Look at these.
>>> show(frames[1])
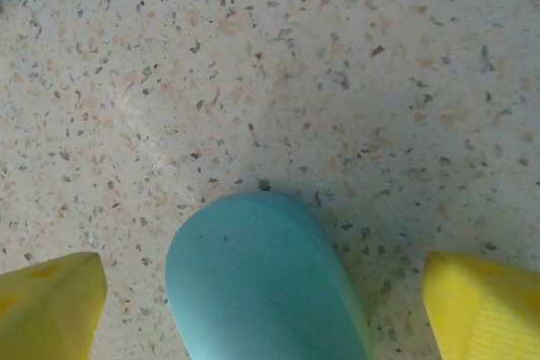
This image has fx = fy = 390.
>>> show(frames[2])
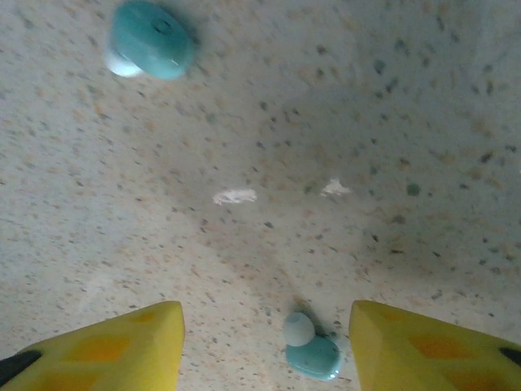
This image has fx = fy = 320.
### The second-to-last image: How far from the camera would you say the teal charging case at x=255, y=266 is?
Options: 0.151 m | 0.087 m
0.087 m

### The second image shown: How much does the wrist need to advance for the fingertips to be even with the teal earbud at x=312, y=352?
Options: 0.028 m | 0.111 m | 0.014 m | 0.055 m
0.014 m

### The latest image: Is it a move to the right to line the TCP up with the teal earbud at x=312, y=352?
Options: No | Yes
Yes

